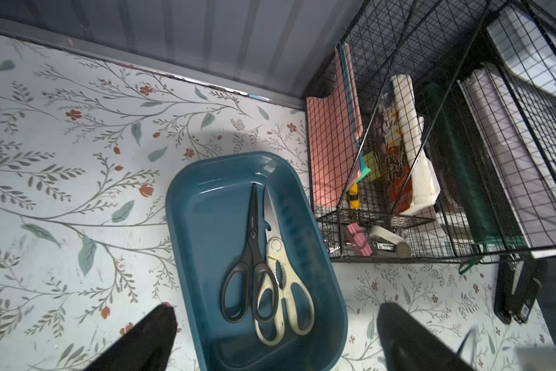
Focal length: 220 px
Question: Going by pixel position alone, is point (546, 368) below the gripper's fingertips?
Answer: Yes.

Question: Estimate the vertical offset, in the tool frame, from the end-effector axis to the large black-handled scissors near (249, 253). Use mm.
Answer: Move the gripper 113 mm down.

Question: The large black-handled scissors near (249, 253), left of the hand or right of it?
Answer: Should be left.

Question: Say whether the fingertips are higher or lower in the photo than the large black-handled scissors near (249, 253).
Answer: The fingertips are lower in the photo.

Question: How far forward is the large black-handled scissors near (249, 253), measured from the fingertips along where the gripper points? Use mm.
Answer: 162 mm along the approach axis.

